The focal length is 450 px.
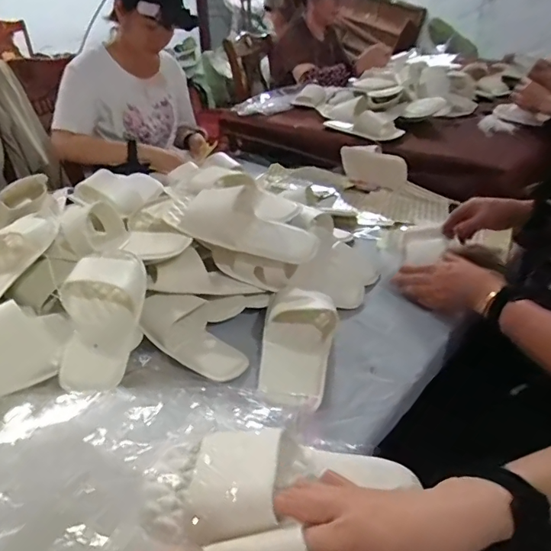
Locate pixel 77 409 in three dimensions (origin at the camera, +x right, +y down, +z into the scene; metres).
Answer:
(-0.210, 0.142, 0.481)

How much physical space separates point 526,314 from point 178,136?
1.116 meters

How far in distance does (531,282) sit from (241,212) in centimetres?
47.8

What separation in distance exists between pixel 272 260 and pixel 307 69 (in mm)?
1164

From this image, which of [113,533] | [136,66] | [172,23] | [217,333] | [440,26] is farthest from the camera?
[440,26]

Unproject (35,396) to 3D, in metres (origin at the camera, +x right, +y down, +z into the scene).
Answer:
(-0.274, 0.138, 0.517)

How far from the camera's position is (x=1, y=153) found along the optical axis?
128.3cm

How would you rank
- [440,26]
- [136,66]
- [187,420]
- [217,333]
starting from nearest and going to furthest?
[187,420] → [217,333] → [136,66] → [440,26]

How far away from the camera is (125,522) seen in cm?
38.1

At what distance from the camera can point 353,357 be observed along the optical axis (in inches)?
25.70

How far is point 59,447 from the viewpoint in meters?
0.443

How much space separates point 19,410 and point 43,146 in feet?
3.722

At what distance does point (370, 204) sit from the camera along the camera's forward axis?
109.7 cm

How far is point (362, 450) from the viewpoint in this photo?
0.547 m

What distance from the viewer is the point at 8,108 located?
1.289 meters

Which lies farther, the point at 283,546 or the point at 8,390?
the point at 8,390

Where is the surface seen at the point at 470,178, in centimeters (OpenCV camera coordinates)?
(45.1, -22.5, 104.9)

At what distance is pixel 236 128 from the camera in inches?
55.43

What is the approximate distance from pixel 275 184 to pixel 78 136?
0.497 meters

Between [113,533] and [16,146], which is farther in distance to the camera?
[16,146]

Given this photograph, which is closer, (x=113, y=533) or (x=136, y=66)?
(x=113, y=533)

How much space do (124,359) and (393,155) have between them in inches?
31.17

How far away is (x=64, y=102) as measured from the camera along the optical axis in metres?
1.140
